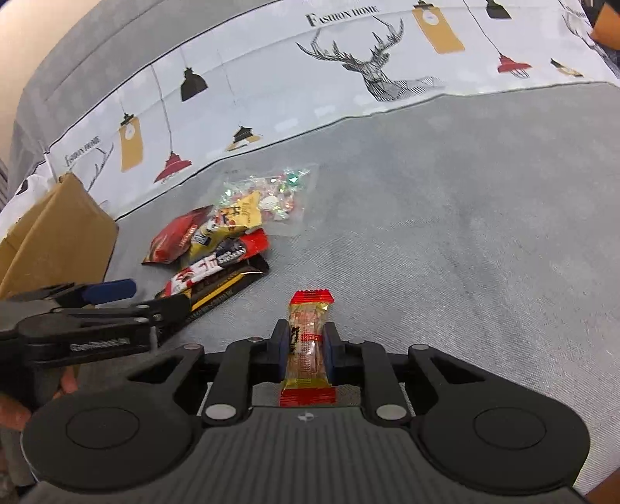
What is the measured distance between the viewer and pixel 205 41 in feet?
1.294

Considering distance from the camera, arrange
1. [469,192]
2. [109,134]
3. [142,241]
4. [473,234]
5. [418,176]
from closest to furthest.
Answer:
[473,234] → [469,192] → [418,176] → [142,241] → [109,134]

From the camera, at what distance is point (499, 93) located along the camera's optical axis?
0.961 feet

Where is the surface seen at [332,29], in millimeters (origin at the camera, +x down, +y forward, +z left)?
(-400, 377, -43)

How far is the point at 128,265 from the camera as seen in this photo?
323 mm

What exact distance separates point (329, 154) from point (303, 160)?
3.1cm

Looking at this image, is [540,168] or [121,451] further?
[540,168]

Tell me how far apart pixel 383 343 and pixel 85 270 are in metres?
0.371

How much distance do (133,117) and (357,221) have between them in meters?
0.525

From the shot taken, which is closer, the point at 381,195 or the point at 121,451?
the point at 121,451

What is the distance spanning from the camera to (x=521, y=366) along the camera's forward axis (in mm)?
125

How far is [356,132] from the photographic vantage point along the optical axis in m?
0.320

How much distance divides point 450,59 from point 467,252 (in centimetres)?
39.4

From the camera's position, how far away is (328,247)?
22.8cm

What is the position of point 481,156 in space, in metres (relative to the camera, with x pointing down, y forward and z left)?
(-0.103, 0.232, -0.170)

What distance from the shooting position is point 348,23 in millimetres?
370

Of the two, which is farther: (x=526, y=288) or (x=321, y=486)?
(x=526, y=288)

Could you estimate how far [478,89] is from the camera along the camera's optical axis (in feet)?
1.028

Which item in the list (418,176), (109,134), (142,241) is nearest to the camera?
(418,176)

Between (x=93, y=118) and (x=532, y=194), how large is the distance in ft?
2.521

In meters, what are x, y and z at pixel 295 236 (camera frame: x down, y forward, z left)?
(-0.022, 0.248, 0.010)

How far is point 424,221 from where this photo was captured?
211 millimetres

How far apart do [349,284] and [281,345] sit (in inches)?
4.16
